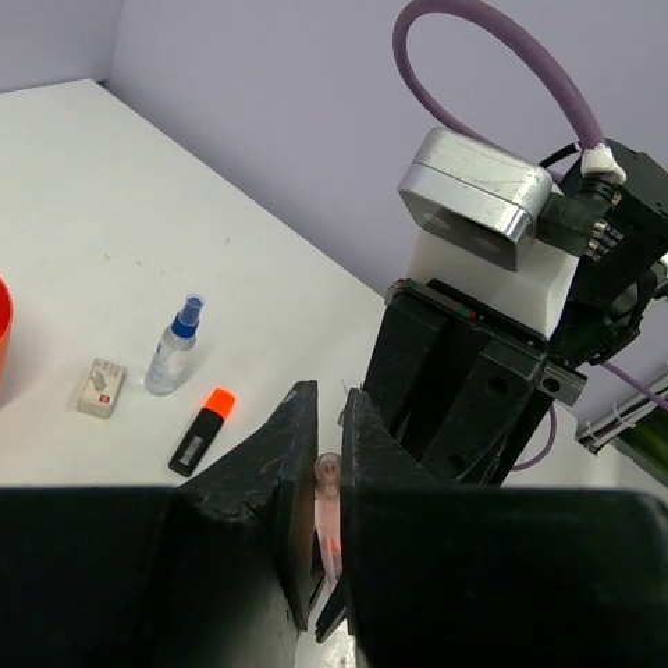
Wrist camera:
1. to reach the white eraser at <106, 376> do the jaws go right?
No
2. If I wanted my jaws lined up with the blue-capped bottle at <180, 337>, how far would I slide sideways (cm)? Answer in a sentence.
Measured left/right from the fingertips, the blue-capped bottle at <180, 337> sits 15.8 centimeters to the left.
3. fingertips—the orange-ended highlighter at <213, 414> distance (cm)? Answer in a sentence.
Measured at the fingertips, my distance to the orange-ended highlighter at <213, 414> is 43.9 centimeters.
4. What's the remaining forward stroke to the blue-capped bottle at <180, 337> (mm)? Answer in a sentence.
Along the gripper's pointing direction, the blue-capped bottle at <180, 337> lies ahead of the fingertips by 240 millimeters.
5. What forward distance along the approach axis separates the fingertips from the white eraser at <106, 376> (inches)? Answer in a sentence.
Only counting the approach direction, the white eraser at <106, 376> is forward of the fingertip plane by 8.8 inches.
